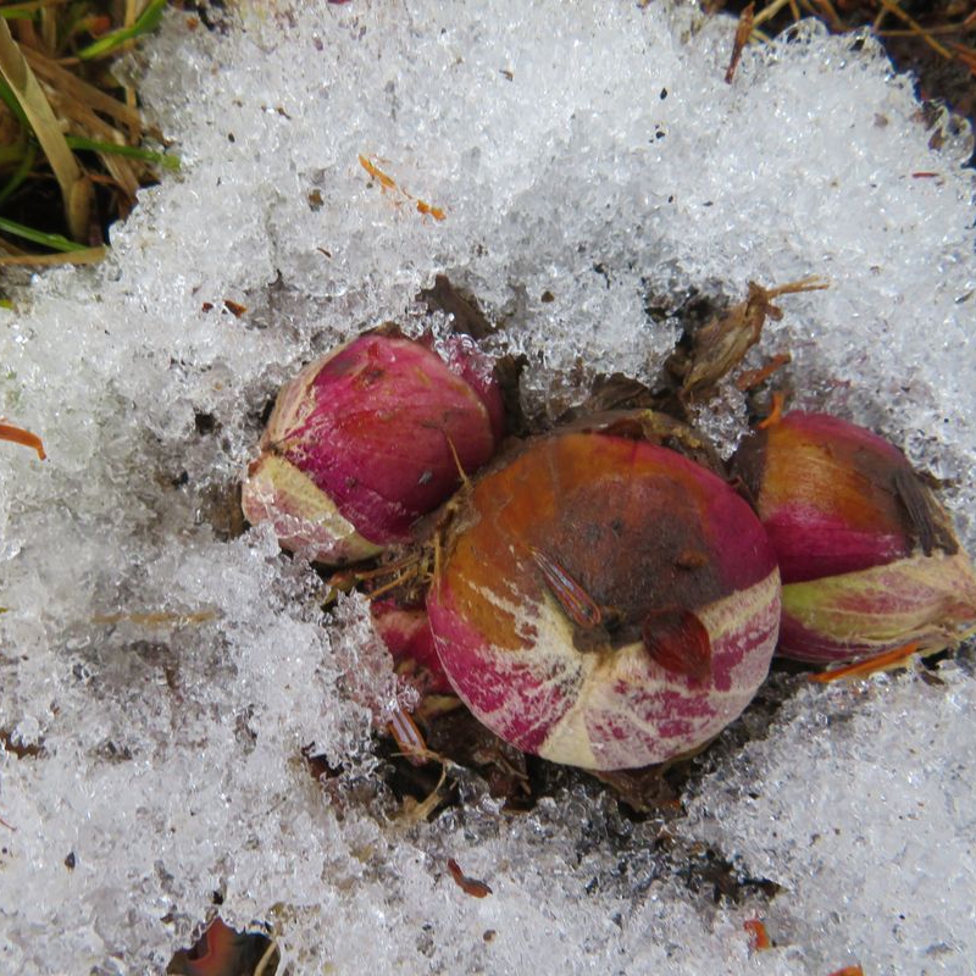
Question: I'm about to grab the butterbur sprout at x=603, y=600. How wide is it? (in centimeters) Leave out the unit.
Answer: 3.6

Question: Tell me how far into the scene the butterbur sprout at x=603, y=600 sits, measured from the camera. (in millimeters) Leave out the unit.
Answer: 115

